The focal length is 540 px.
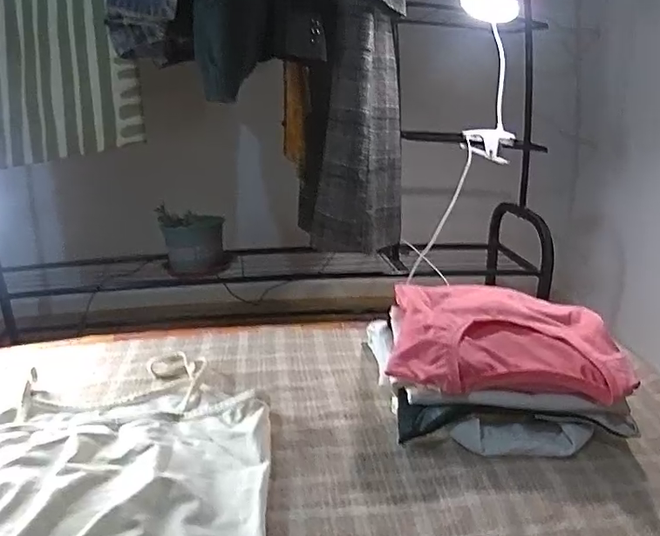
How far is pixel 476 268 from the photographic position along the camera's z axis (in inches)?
61.00

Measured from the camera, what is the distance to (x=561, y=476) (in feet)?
1.41

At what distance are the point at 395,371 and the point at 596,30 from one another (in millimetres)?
1516

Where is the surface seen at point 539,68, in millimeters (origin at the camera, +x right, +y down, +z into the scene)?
(701, -684, 1605)

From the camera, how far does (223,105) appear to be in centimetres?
154.6

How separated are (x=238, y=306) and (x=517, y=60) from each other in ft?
3.90

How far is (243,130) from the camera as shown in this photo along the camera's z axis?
1577mm

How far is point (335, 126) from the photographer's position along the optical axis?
1.01m

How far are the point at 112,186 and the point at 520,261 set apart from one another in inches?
47.17

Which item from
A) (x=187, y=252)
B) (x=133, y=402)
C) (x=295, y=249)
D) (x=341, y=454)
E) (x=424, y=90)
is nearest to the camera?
(x=341, y=454)

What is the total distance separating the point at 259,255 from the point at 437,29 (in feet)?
3.00

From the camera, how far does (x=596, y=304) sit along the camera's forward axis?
1583 mm

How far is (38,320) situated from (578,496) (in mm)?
1565

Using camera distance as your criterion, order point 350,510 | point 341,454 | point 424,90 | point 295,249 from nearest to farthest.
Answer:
point 350,510 → point 341,454 → point 295,249 → point 424,90

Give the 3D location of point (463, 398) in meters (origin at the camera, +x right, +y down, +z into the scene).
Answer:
(0.124, 0.114, 0.471)

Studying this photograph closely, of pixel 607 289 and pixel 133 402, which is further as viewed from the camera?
pixel 607 289

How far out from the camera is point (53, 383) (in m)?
0.57

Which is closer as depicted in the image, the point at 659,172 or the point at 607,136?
the point at 659,172

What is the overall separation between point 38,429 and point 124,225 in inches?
48.25

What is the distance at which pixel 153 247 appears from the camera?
1.63 meters

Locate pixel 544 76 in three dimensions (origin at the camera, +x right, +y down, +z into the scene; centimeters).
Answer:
(72.0, -66.1, 161.3)

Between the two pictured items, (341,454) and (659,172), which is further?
(659,172)

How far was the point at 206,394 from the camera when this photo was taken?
0.54 m
